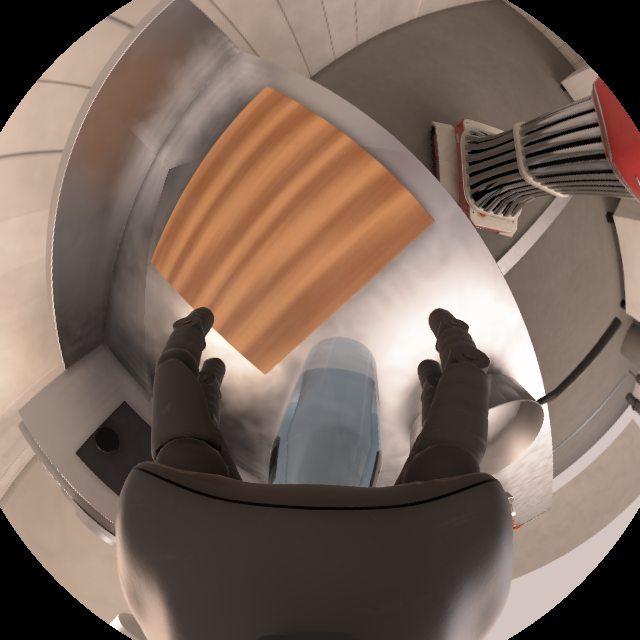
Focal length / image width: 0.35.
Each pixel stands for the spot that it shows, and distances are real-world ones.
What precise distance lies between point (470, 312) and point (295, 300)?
0.870 ft

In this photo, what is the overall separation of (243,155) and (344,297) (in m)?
0.241

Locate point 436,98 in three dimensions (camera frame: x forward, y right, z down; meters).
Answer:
(0.662, 0.636, -1.210)

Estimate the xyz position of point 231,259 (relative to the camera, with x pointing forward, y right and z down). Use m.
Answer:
(0.293, -0.126, -0.086)

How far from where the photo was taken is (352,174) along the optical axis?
0.226m

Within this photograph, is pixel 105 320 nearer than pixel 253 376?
No

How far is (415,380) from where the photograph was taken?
35.2cm

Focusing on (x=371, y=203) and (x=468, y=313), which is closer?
(x=371, y=203)

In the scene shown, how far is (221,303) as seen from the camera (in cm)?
32.5

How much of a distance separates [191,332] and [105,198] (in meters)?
0.404

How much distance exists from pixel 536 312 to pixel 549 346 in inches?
16.41

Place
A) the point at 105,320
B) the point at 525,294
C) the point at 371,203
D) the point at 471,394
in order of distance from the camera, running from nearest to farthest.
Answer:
1. the point at 471,394
2. the point at 371,203
3. the point at 105,320
4. the point at 525,294

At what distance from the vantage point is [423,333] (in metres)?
0.316

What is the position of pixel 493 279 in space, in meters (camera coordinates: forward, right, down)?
(0.262, 0.261, -0.061)

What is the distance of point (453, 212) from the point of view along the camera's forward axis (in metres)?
0.239

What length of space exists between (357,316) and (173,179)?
0.389 meters

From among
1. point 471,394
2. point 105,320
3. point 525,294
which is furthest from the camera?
point 525,294

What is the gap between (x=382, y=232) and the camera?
250 mm

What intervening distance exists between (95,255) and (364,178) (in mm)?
523

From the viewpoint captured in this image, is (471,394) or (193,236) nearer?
(471,394)

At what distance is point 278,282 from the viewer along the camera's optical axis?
297 millimetres

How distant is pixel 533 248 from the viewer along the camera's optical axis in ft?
2.896

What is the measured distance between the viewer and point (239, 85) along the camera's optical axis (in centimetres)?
19.3
